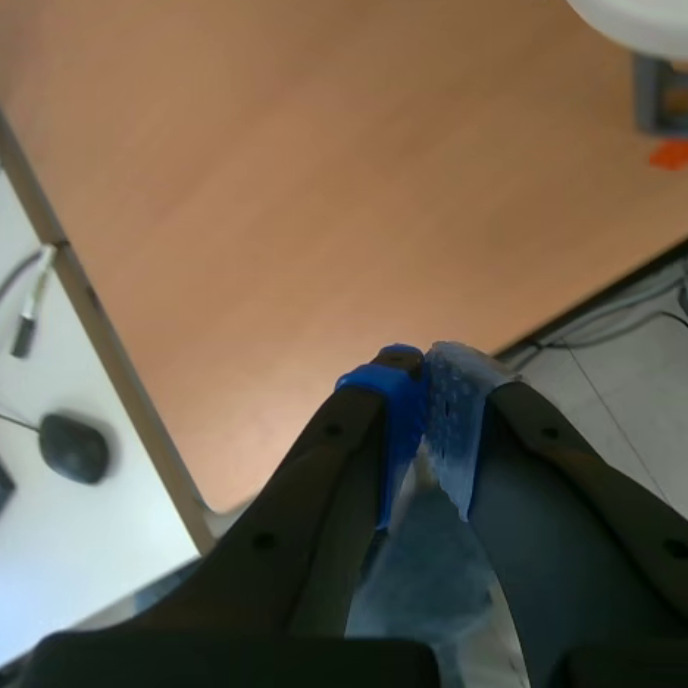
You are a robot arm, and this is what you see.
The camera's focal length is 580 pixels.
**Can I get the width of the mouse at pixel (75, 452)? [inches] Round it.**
2 in

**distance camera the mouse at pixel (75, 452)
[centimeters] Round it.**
57 cm

